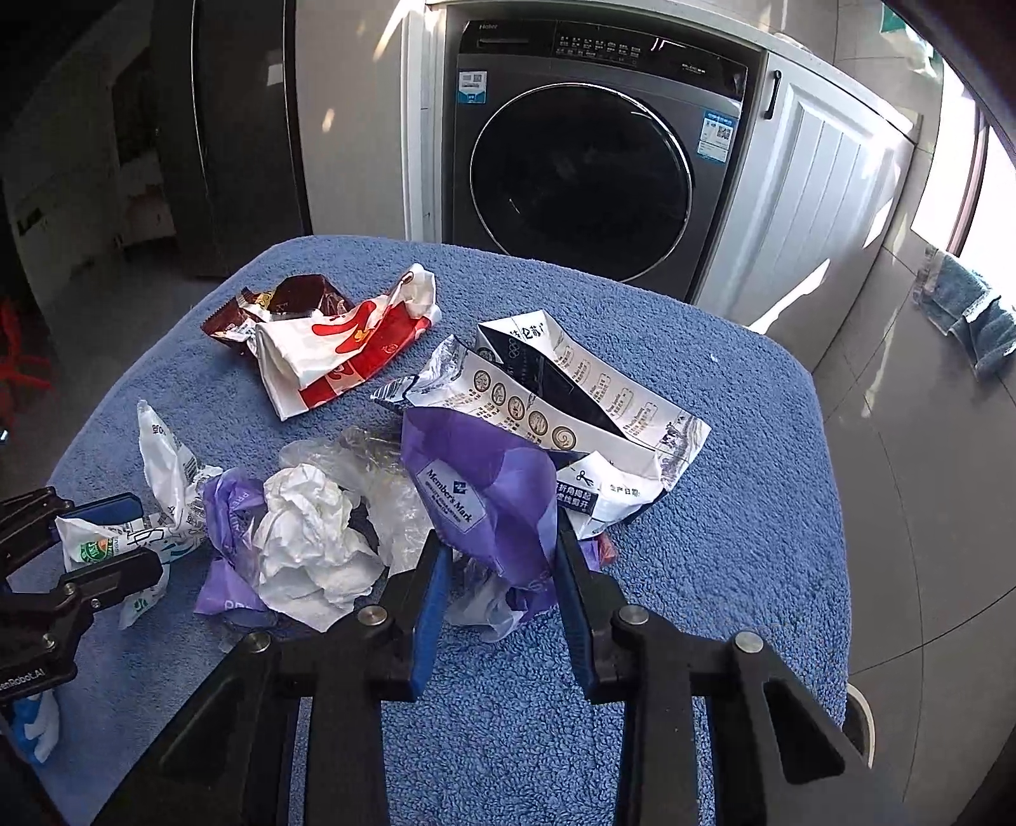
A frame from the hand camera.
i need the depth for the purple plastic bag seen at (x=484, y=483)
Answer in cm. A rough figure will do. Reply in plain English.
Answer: In this image, the depth of the purple plastic bag seen at (x=484, y=483) is roughly 10cm.
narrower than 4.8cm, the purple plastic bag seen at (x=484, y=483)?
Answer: yes
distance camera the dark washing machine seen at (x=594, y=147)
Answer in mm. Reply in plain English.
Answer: The z-distance from the camera to the dark washing machine seen at (x=594, y=147) is 590mm.
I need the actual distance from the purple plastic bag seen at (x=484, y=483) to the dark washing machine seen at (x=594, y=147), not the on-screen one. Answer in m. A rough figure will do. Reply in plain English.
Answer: The 3D distance between the purple plastic bag seen at (x=484, y=483) and the dark washing machine seen at (x=594, y=147) comes to 0.79m.
